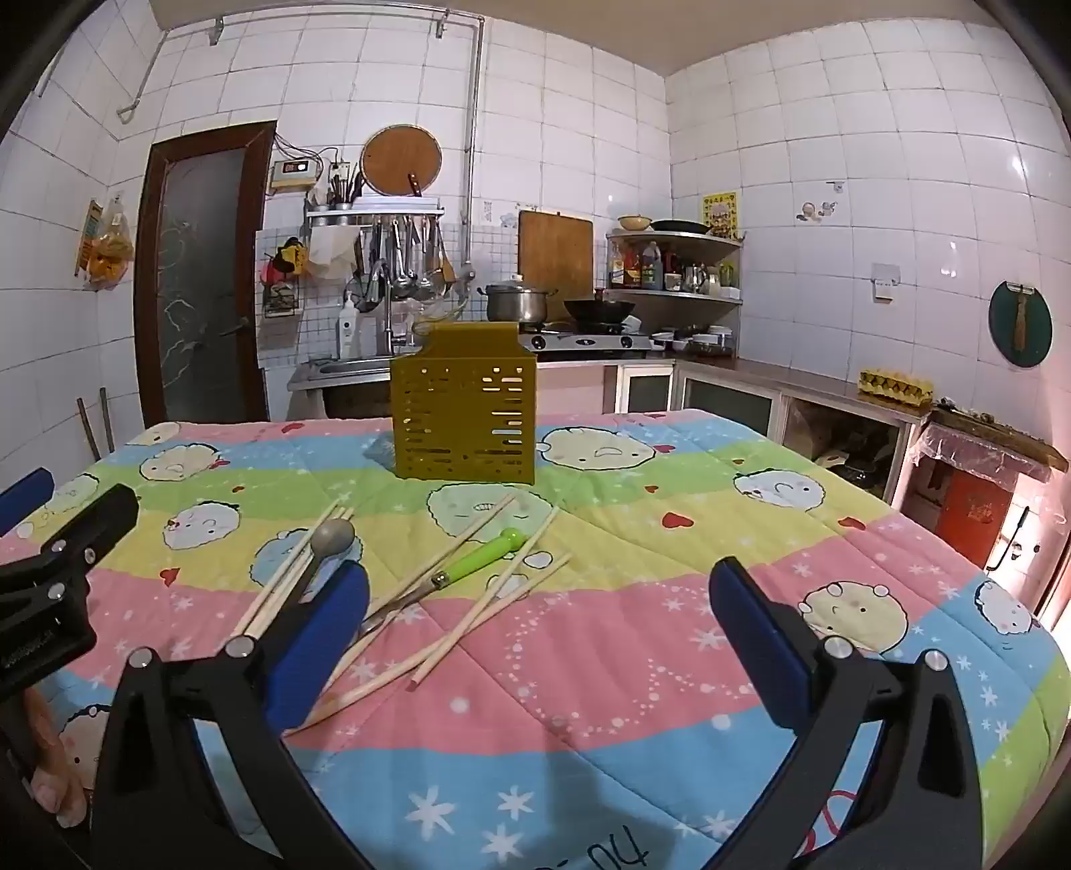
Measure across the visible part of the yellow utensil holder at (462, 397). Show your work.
Actual span ≈ 15.1 cm
Edge pixels: (391, 401), (535, 403)
Span in the image = √((535 − 391)² + (403 − 401)²) = 144 px
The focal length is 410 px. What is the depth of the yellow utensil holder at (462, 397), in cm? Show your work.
Distance = focal length × actual span / span in the image = 410 × 15.1 / 144 = 43.0 cm
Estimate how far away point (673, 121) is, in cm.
200.5
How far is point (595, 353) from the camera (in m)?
1.62
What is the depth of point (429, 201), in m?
1.56
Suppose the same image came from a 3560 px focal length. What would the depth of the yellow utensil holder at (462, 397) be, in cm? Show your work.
Distance = focal length × actual span / span in the image = 3560 × 15.1 / 144 = 373.3 cm
